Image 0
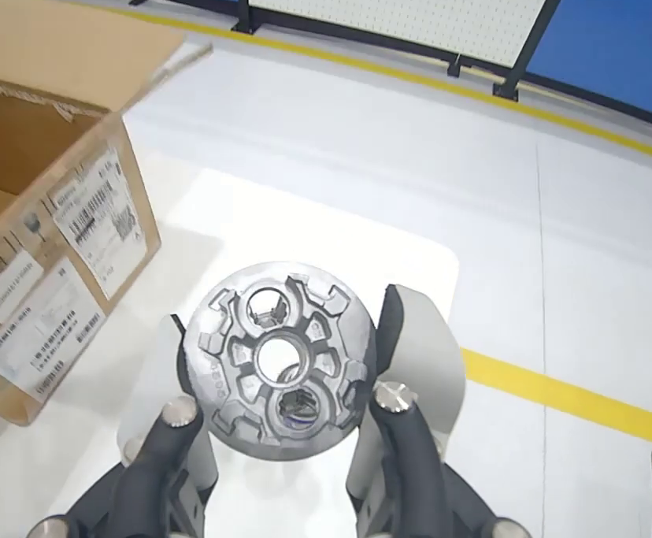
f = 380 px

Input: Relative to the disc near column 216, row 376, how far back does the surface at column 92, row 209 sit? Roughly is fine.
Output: 202 millimetres
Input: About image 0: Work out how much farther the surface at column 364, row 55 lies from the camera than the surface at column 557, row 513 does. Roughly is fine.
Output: 1324 millimetres
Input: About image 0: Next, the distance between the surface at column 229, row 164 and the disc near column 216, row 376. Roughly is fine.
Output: 1494 millimetres
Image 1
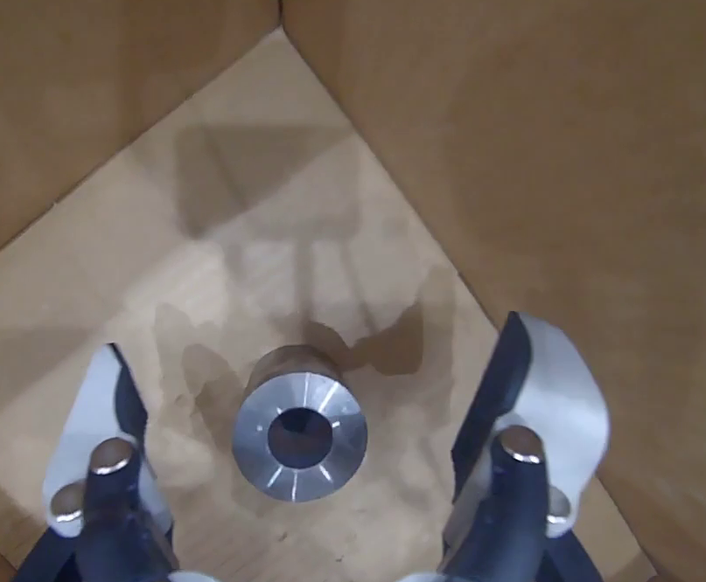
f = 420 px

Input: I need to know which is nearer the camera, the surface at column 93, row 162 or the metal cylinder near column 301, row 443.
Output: The metal cylinder near column 301, row 443
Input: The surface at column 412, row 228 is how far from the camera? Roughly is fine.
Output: 168 millimetres
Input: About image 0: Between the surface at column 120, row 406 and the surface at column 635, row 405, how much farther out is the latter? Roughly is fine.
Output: 766 millimetres
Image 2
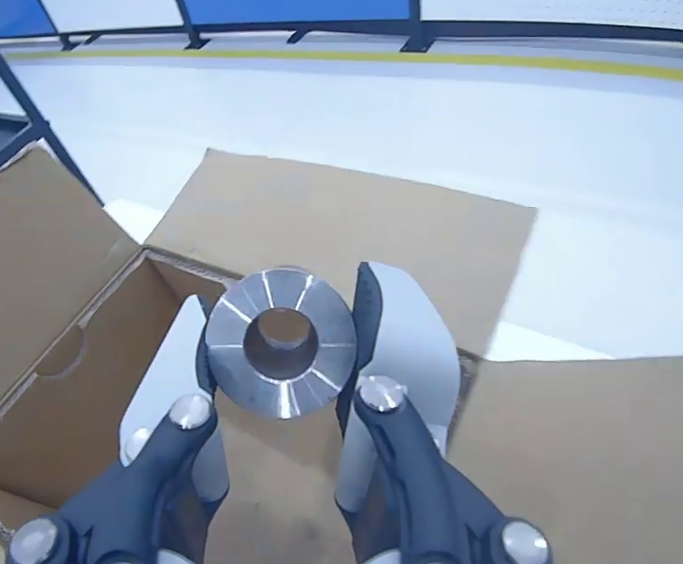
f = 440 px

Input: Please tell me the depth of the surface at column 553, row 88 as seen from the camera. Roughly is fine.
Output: 1808 millimetres
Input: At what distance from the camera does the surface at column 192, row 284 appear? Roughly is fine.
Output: 384 millimetres
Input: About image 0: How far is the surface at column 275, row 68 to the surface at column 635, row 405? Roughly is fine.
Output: 2042 millimetres
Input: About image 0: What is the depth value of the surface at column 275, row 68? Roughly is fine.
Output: 2005 millimetres
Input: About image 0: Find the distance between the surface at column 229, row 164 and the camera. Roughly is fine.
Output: 1488 millimetres
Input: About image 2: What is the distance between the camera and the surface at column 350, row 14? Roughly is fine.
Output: 2235 millimetres
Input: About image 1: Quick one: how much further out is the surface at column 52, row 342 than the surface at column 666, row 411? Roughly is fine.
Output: 45 millimetres
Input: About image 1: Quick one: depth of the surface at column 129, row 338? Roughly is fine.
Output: 155 millimetres
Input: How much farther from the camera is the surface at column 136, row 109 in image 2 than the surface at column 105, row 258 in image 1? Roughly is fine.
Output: 2088 millimetres
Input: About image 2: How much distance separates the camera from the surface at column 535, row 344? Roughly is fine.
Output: 431 millimetres
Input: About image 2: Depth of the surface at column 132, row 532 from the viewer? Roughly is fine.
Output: 59 millimetres
